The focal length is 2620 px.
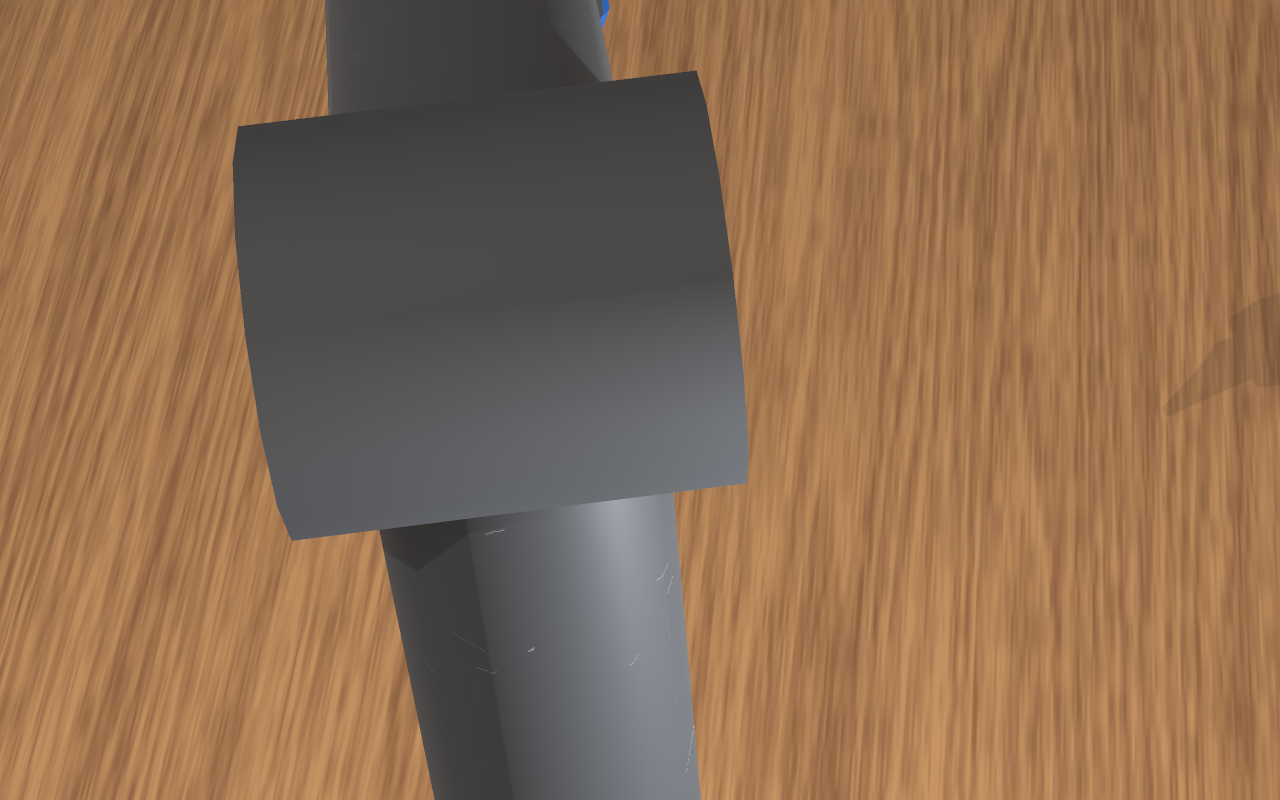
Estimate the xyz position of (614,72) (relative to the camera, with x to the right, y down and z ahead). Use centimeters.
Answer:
(-2.2, -28.2, 225.7)

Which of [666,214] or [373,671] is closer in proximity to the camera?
[666,214]

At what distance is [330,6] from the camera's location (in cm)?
75.1

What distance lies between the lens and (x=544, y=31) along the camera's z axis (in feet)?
2.28

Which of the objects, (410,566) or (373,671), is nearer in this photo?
(410,566)

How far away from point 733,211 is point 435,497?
1543 mm

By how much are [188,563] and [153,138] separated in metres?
0.44

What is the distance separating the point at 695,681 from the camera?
6.193 ft

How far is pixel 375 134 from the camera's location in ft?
2.05

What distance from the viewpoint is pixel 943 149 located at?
2.18m

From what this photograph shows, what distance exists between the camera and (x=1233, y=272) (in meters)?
2.09

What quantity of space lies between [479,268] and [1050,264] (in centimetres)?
154.7

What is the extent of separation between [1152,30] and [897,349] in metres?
0.41

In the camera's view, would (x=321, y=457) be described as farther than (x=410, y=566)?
No

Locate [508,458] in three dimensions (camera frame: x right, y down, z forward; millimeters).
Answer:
(-31, 14, 618)

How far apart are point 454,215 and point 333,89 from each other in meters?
0.12

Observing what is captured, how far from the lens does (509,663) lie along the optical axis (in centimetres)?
68.9

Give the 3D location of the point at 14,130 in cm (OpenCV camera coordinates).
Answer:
(-53.9, -23.2, 225.4)

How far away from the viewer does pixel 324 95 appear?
2.26 m

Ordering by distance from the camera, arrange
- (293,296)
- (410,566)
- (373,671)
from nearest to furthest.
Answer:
1. (293,296)
2. (410,566)
3. (373,671)

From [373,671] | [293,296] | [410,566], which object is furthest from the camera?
[373,671]

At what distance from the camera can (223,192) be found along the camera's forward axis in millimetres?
2198

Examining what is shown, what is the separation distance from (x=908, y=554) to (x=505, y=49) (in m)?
1.30
